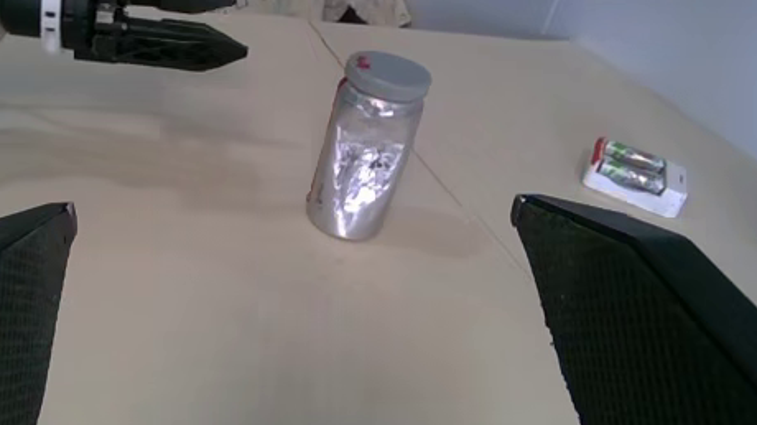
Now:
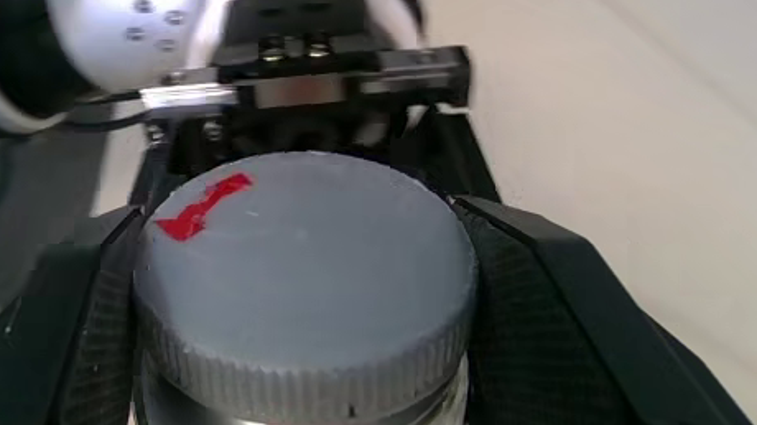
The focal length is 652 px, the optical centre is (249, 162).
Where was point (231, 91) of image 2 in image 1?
moved
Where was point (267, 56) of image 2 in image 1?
moved
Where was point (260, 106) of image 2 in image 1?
moved
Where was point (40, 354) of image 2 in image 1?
on the gripper
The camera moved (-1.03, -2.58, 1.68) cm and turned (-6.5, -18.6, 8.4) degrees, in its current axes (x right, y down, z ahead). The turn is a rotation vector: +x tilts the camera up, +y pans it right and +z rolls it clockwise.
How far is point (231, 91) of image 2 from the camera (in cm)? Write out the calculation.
Same point in image 1: it moved, so can't triangulate
Depth: about 14.5 cm
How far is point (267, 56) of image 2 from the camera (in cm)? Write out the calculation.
Same point in image 1: it moved, so can't triangulate
Depth: about 14.8 cm
